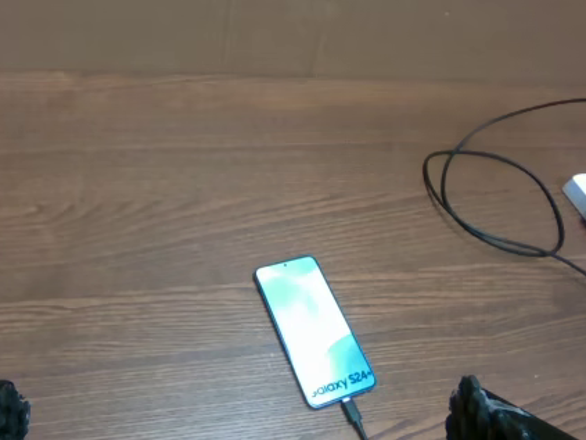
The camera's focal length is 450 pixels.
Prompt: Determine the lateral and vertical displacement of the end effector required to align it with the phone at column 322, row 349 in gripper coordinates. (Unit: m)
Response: 0.081 metres to the right; 0.222 metres down.

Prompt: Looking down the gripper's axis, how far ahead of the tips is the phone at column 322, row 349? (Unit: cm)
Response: About 29.4 centimetres.

